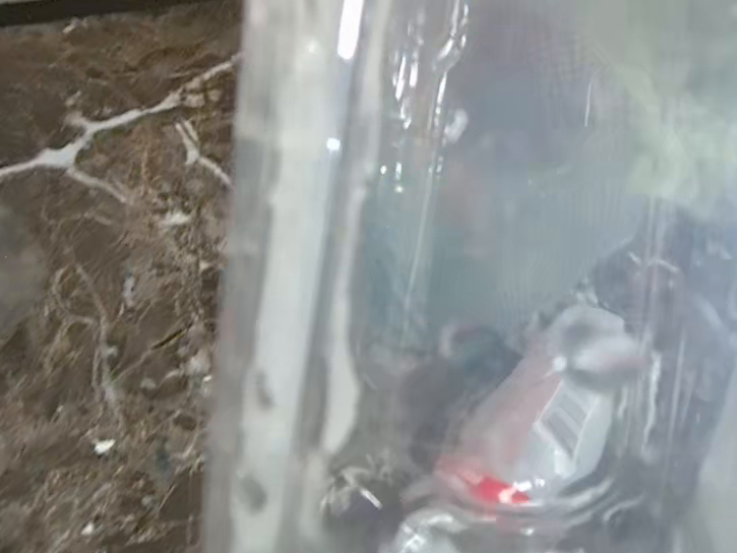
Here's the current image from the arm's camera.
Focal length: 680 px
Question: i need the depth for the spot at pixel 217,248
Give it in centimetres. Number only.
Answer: 40.0

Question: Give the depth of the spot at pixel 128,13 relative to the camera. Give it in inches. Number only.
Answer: 18.3

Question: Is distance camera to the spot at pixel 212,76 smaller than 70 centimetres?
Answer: yes

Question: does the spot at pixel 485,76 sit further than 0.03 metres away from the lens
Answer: yes

